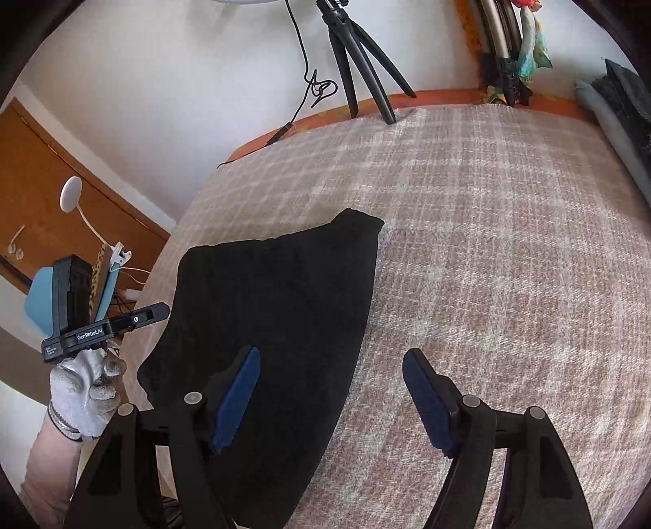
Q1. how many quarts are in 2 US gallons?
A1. There are 8 quarts in 2 US gallons.

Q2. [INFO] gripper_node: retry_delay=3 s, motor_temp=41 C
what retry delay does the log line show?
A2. The retry delay is 3 s.

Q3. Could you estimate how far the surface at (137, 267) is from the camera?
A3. 127.9 centimetres

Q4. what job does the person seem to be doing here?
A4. Probably folding or straightening a black cloth

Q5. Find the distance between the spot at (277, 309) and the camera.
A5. 19.1 centimetres

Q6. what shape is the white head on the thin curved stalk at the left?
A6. It's a rounded disc, looking oval from this angle.

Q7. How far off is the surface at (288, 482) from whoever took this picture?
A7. 12.4 centimetres

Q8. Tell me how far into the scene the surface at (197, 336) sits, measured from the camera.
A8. 21.4 centimetres

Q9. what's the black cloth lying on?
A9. It's lying on the bed with the checked cover.

